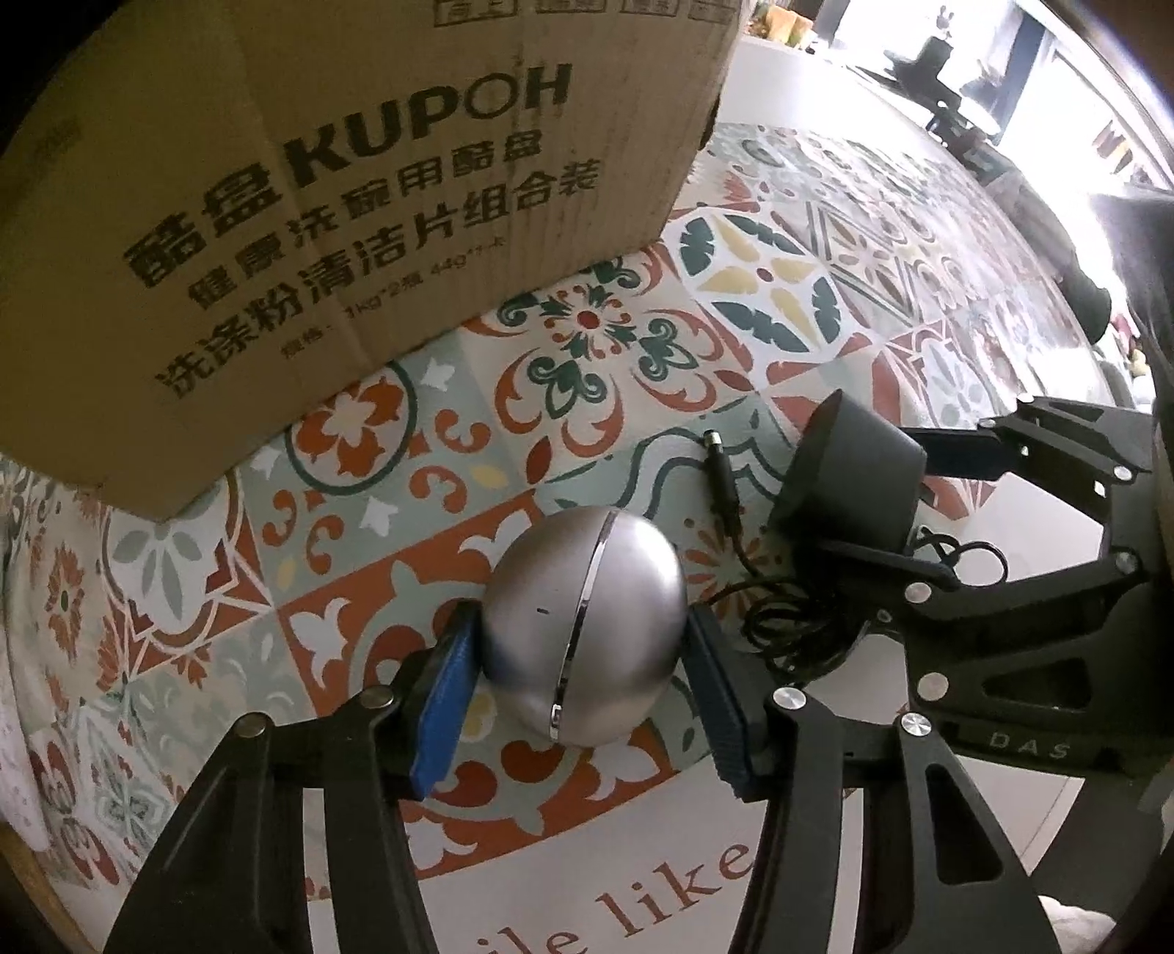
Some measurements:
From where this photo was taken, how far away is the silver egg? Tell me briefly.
The camera is separated from the silver egg by 10.0 centimeters.
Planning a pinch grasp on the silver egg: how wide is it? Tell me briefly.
From the image, the width of the silver egg is estimated at 4.9 centimeters.
